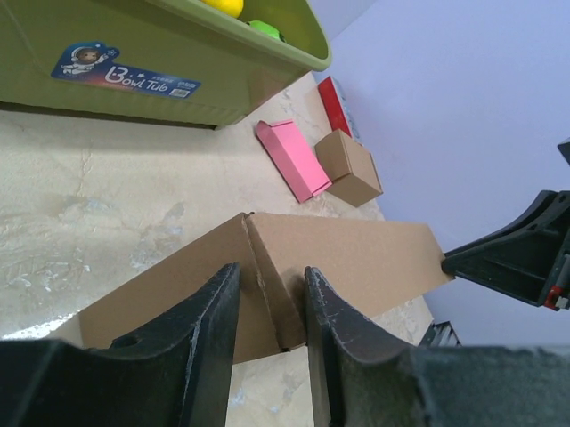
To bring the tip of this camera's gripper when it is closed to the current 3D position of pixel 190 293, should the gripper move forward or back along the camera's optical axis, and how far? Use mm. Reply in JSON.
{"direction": "forward", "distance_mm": 22}

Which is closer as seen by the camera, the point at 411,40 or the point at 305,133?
the point at 305,133

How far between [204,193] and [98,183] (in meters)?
0.116

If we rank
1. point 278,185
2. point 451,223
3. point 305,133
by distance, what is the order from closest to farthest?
point 278,185 → point 305,133 → point 451,223

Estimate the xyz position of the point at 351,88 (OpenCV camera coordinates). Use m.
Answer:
(0.150, -0.316, 0.854)

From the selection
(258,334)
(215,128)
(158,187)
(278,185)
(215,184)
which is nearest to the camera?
(258,334)

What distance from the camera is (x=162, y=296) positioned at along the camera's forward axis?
181 millimetres

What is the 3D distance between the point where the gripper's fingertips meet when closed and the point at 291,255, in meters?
0.012

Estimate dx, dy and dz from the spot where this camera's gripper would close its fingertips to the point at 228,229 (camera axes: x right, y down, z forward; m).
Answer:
(-0.020, -0.018, 0.008)

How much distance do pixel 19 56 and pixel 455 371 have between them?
285 millimetres

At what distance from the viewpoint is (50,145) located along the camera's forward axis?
11.22 inches

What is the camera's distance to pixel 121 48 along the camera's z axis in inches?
9.42

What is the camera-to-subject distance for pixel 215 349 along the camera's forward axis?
0.090 metres

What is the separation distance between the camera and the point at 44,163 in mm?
276

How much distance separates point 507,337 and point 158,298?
2.603 feet

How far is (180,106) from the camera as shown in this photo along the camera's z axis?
347 mm

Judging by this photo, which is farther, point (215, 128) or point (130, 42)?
point (215, 128)

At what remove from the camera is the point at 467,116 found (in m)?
0.720

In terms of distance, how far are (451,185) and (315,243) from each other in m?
0.675

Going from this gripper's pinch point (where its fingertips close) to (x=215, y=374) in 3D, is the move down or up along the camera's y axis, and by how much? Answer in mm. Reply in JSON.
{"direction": "down", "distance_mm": 17}

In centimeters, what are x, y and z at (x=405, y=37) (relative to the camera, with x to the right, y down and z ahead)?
(25.7, -40.0, 77.1)

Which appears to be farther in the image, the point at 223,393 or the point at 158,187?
the point at 158,187

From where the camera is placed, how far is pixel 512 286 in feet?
0.991

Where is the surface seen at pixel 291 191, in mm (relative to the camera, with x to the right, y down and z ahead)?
(1, -38, 537)

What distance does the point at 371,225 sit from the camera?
0.233 metres

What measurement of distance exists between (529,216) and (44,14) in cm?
39.6

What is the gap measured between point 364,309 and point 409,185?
0.680m
